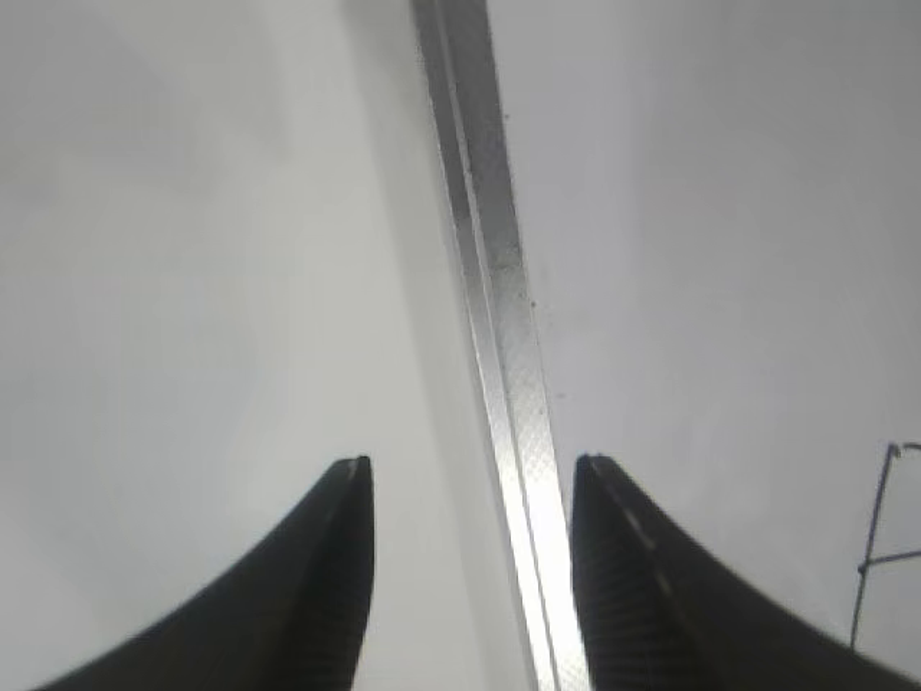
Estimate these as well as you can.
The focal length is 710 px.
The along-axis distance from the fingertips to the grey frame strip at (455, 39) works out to 0.086 metres.
